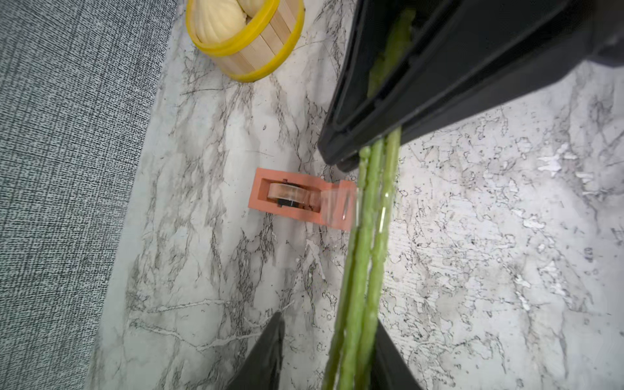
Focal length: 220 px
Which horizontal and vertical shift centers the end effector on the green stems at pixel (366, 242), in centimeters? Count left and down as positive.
[-2, -4]
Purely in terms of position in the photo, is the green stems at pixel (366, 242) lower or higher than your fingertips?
higher
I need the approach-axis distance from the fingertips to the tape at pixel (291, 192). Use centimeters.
13
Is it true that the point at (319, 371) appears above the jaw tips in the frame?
no
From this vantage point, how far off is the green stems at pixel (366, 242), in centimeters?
7
